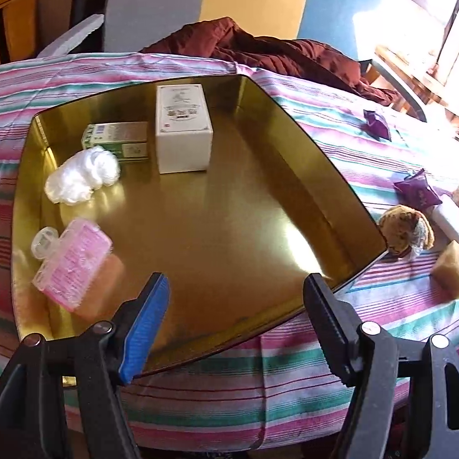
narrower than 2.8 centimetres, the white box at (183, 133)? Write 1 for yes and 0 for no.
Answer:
0
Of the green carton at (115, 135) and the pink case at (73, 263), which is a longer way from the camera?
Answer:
the green carton
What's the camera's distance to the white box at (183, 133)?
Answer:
21.9 centimetres
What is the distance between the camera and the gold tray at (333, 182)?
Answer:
22.8 centimetres
